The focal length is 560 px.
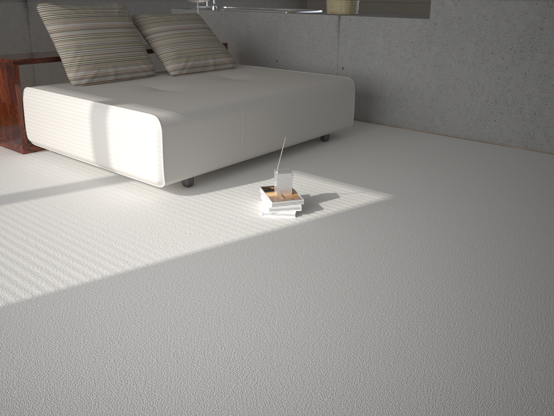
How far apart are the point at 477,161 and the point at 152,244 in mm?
2649

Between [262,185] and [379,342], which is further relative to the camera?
[262,185]

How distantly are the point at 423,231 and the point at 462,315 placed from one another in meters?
0.82

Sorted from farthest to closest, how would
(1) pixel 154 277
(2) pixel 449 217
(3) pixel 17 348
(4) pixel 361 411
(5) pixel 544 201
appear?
(5) pixel 544 201, (2) pixel 449 217, (1) pixel 154 277, (3) pixel 17 348, (4) pixel 361 411

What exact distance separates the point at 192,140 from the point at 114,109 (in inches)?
20.9

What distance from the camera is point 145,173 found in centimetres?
336

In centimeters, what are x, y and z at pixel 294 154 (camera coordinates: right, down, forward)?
(14, -42, 433)

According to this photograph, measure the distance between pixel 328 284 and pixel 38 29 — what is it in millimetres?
5597

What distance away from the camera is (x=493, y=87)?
4.59 metres

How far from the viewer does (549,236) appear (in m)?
2.96

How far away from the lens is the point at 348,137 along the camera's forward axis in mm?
4859

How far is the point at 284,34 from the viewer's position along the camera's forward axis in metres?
5.78

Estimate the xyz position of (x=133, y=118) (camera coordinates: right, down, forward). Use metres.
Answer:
(-0.86, -0.54, 3.30)

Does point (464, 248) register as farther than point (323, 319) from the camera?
Yes

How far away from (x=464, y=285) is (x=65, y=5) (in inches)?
140

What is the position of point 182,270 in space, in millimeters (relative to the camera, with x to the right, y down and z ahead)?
(-425, 280, 2554)

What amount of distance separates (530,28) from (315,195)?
2344 mm

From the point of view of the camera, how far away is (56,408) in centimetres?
174

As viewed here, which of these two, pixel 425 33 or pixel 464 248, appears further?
pixel 425 33

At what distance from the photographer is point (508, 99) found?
4.54 metres

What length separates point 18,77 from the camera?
4051 millimetres

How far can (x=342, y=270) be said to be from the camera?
8.44ft

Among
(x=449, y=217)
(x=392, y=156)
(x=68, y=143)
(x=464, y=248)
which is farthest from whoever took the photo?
(x=392, y=156)
